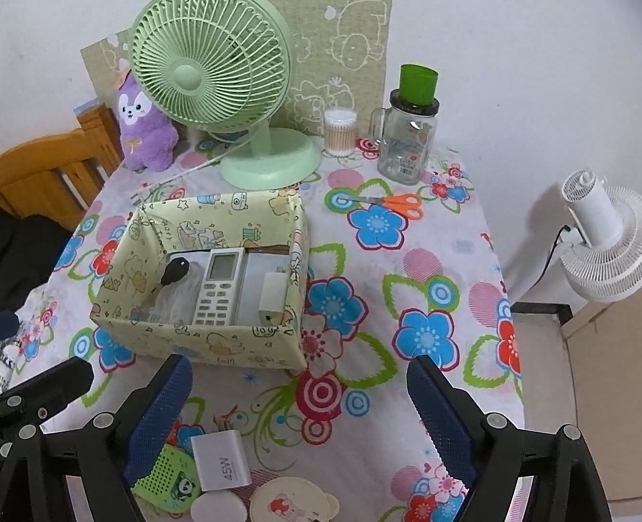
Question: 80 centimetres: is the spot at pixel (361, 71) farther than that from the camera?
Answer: no

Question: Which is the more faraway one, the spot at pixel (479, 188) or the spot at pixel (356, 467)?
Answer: the spot at pixel (479, 188)

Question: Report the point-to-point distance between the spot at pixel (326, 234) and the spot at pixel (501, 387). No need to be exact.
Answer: approx. 29 centimetres

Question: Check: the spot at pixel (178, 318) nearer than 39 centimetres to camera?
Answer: yes

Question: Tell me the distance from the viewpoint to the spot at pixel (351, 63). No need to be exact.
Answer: approx. 43 centimetres

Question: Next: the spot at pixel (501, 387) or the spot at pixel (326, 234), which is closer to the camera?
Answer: the spot at pixel (501, 387)

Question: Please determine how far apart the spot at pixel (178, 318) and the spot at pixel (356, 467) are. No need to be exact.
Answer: approx. 24 centimetres

